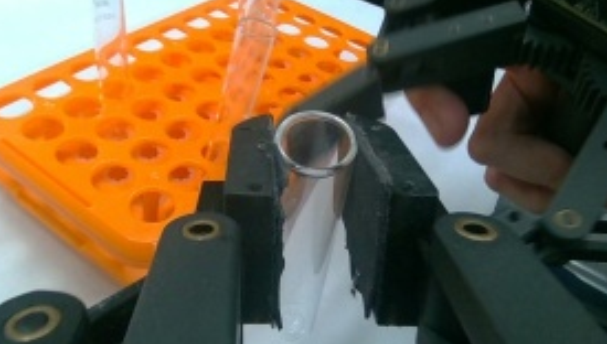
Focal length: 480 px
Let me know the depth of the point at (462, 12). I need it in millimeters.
173 mm
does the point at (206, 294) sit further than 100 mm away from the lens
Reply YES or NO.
NO
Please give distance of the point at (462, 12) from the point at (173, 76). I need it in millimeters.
152 mm
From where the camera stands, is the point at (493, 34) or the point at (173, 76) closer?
the point at (493, 34)
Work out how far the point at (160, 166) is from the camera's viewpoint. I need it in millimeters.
205 mm
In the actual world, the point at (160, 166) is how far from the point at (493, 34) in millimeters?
139 mm
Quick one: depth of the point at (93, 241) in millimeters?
184 mm
